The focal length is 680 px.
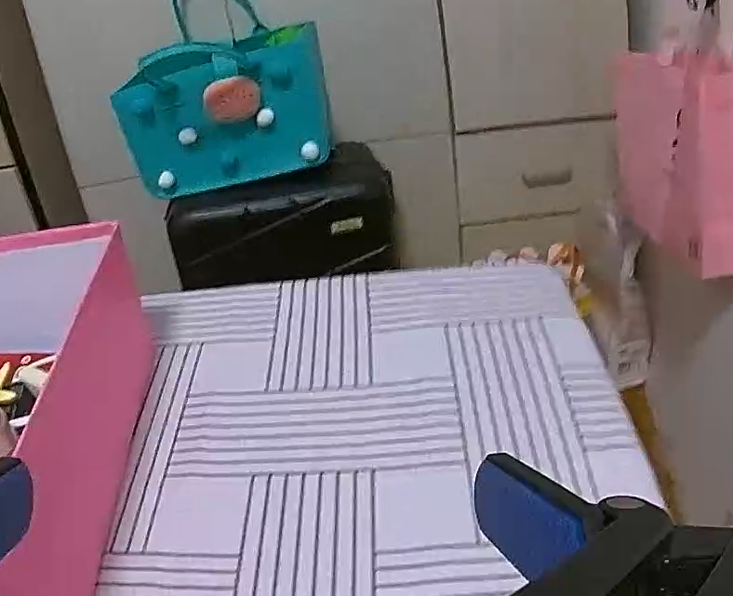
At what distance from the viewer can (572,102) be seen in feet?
3.886

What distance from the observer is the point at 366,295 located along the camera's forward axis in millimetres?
551

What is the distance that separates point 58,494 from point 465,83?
1026 millimetres

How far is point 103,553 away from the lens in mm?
350

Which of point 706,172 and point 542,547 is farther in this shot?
point 706,172

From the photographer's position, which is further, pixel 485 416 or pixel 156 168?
pixel 156 168

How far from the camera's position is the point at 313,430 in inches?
16.84

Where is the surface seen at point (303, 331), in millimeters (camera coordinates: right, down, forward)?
(-47, 25, 516)

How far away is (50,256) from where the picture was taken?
461mm

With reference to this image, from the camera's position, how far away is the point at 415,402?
1.441 ft

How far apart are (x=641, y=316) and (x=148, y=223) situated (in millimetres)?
937

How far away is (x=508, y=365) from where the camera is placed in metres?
0.458

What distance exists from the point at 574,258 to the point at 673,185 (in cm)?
40.1

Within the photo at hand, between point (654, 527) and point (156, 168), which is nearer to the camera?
point (654, 527)

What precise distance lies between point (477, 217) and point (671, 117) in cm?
49.2

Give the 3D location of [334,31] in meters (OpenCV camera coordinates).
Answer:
(-0.043, -0.443, 1.096)

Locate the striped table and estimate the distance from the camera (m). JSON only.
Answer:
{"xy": [382, 435], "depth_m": 0.418}

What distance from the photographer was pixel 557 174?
1261mm
